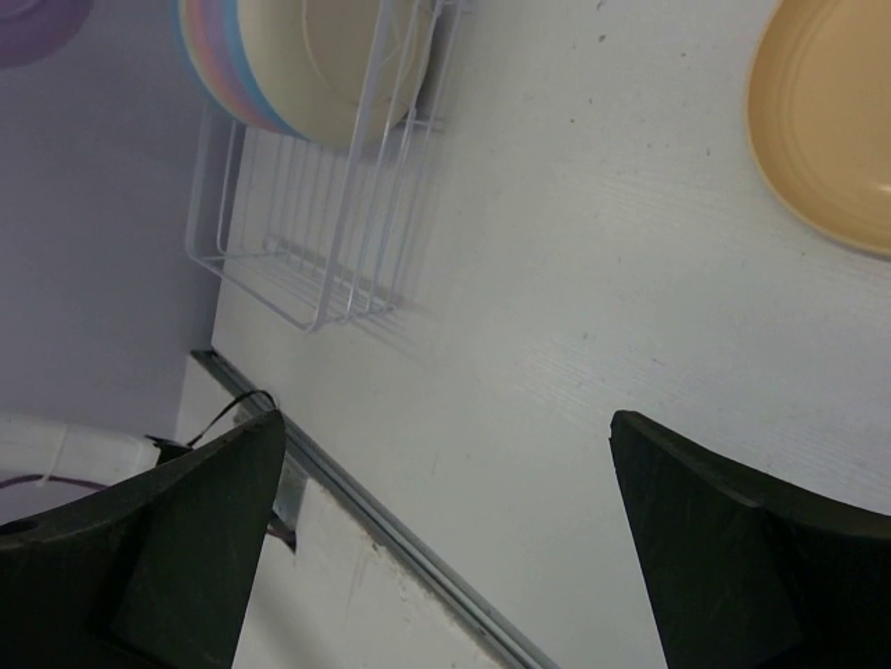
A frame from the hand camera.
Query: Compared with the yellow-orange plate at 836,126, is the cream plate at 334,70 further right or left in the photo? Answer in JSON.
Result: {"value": "left"}
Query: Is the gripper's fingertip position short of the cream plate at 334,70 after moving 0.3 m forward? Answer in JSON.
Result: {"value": true}
